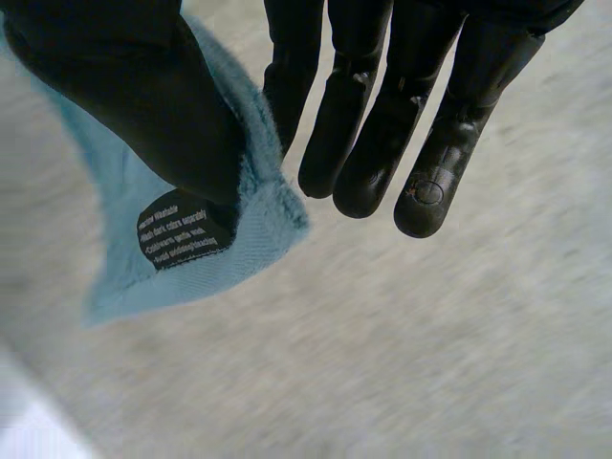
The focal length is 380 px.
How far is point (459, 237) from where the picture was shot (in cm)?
62.5

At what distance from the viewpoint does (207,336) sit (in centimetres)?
58.8

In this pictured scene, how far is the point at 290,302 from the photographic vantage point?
59.9 cm

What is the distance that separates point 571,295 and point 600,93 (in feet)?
1.161

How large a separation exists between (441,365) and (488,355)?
0.277 ft

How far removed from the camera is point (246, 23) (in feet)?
1.917

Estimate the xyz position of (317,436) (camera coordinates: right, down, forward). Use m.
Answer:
(0.025, 0.344, 0.613)

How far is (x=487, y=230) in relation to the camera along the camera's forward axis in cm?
63.0

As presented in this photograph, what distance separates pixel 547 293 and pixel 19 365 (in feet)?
2.699

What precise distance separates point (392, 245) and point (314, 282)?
14.1 centimetres

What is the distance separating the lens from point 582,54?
64.4 cm

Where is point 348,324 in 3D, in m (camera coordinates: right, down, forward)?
(0.074, 0.159, 0.608)

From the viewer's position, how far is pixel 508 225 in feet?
2.078

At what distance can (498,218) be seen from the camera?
0.631 metres

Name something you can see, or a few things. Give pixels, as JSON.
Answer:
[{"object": "small black label", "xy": [177, 240]}, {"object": "towel", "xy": [240, 259]}]
